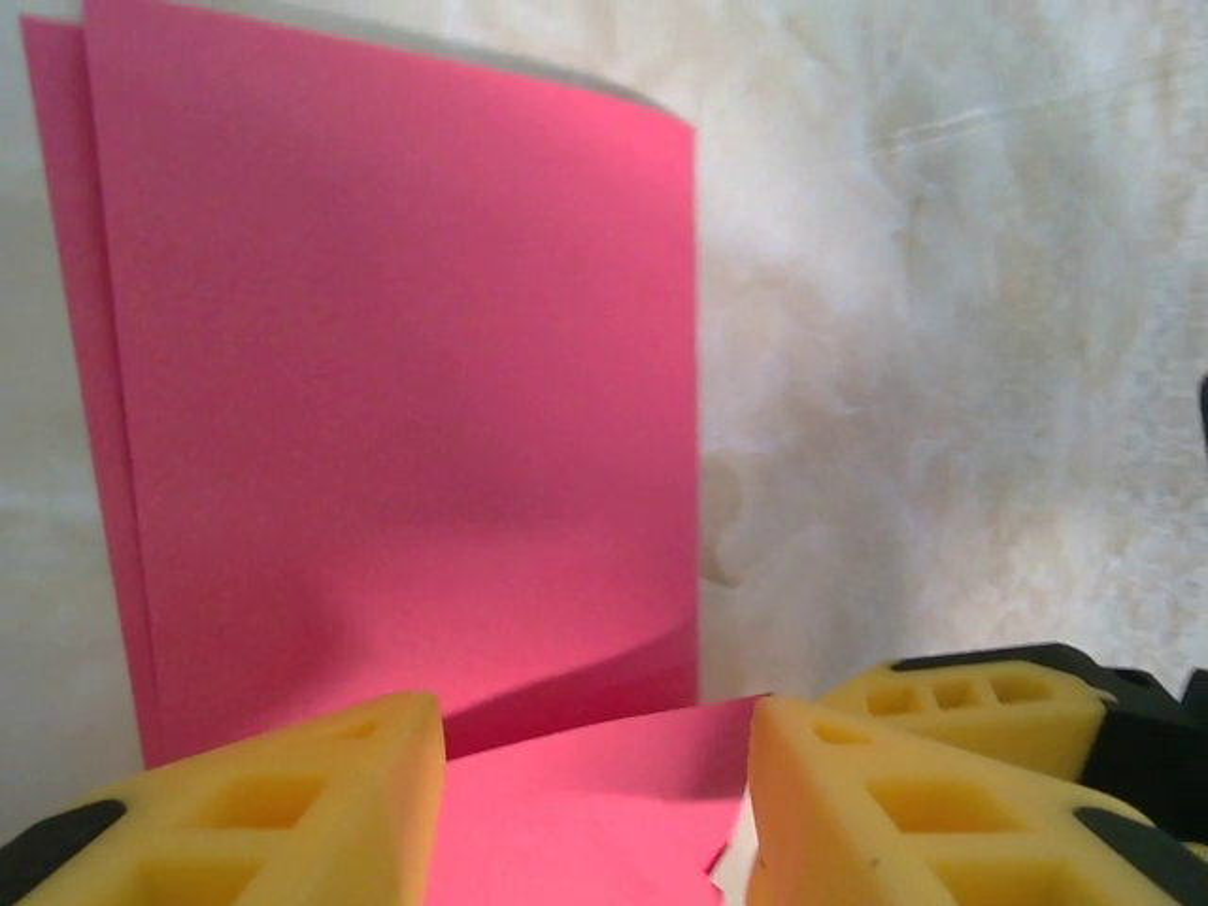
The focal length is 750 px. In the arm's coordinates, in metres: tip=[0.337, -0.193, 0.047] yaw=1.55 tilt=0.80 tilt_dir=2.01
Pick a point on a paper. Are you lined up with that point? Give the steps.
Paper: at (404, 278)
Going straight down, the gripper lands at: (472, 663)
Error right in the picture: about -0.008 m
Error up in the picture: about 0.058 m
Picture right, in the arm's axes = (cos(yaw), sin(yaw)) = (cos(1.55), sin(1.55)) = (0.021, 1.000)
Picture up, in the arm's axes = (-sin(yaw), cos(yaw)) = (-1.000, 0.021)
Move = error right * picture right + error up * picture up = -0.008 * (0.021, 1.000) + 0.058 * (-1.000, 0.021) = (-0.058, -0.007) m
New position = tip + move = (0.337, -0.193) + (-0.058, -0.007) = (0.279, -0.200) m
Distance to move = sqrt((-0.058)^2 + (-0.007)^2) = 0.058 m
Lined up (within 0.02 m)? 0.058 >= 0.02, so no
